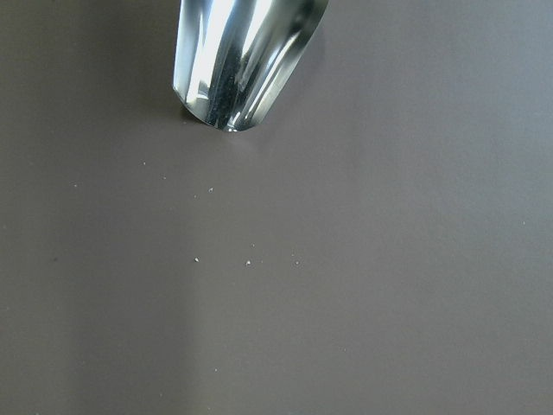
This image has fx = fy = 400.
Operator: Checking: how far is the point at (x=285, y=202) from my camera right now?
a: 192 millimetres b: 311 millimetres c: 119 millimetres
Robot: b
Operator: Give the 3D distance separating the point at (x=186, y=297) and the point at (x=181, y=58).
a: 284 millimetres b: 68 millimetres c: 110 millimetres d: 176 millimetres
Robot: d
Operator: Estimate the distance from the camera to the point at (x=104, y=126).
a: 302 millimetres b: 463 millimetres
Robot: a
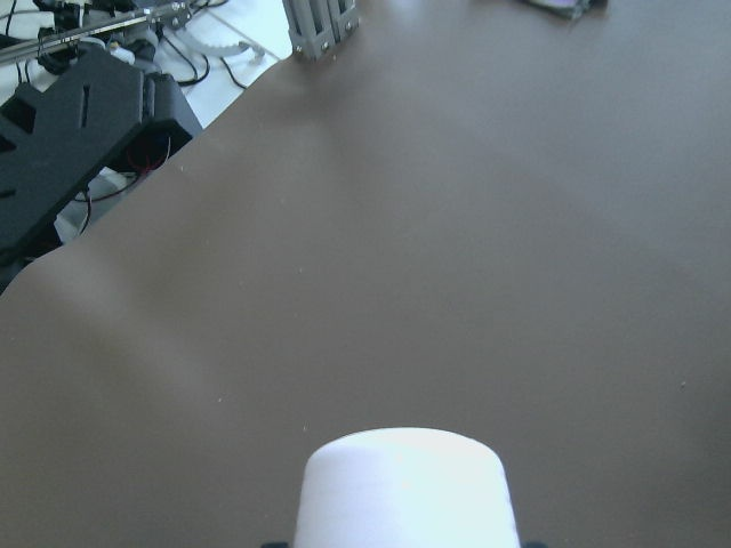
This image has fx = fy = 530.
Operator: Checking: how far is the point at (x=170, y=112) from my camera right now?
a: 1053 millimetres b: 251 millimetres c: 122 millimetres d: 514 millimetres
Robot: d
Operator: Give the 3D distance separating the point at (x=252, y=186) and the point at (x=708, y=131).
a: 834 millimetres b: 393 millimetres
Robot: b
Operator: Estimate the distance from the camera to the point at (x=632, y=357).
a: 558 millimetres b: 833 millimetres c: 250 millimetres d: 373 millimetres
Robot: d
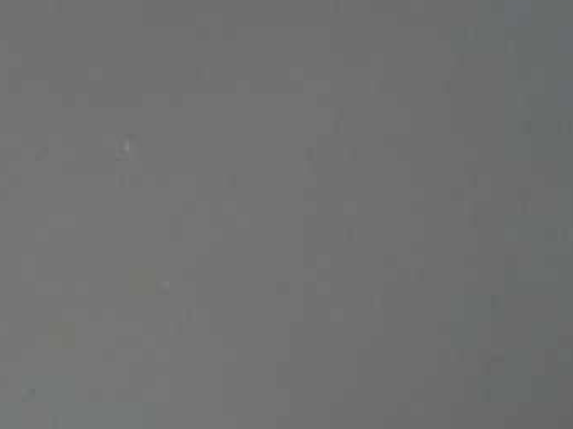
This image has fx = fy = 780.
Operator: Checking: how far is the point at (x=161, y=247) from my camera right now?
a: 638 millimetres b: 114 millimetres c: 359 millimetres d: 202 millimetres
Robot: c
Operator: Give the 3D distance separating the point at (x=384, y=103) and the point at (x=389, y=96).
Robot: 4 millimetres
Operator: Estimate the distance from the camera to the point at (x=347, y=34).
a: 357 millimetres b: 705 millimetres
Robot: a
